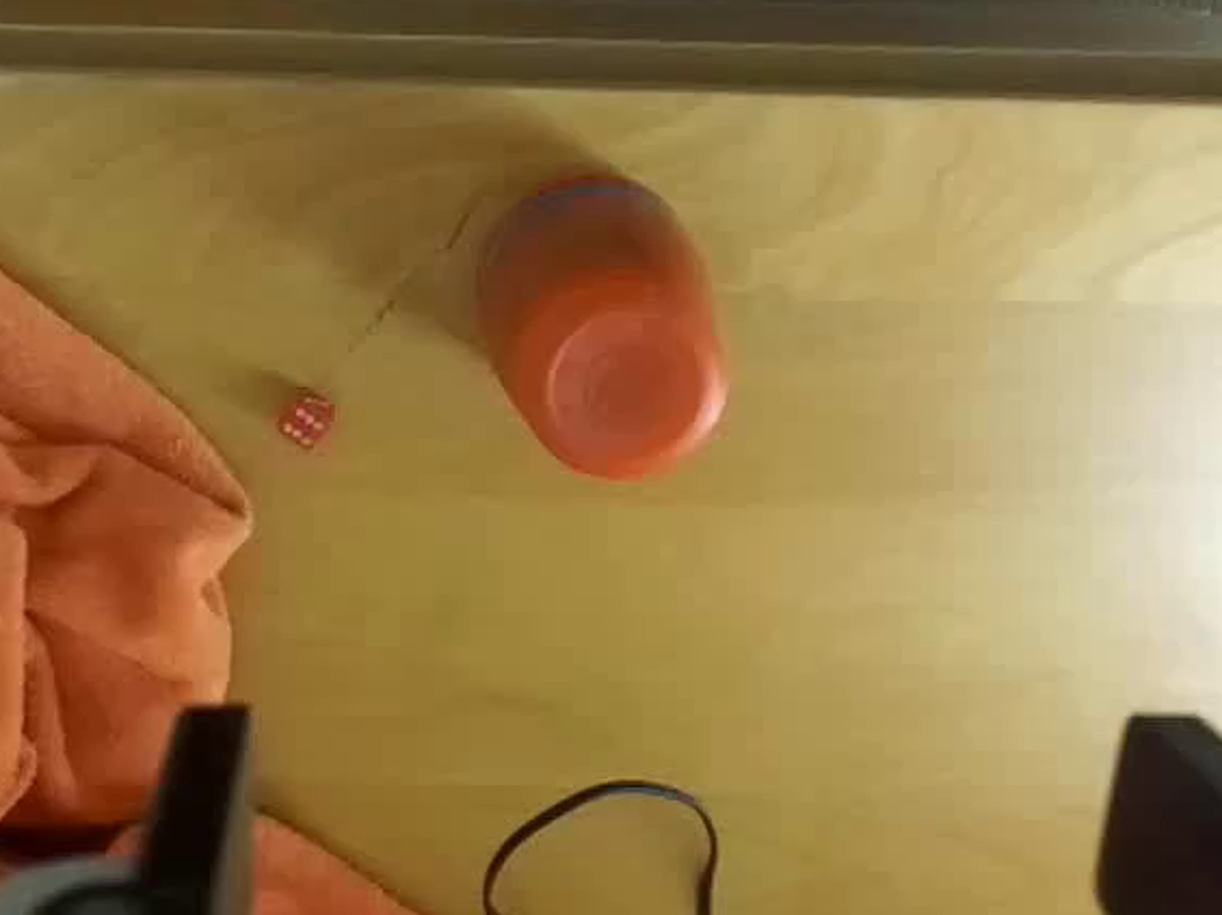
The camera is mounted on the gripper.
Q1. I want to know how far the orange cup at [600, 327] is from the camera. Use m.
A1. 0.438

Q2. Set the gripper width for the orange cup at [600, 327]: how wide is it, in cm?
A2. 6.4

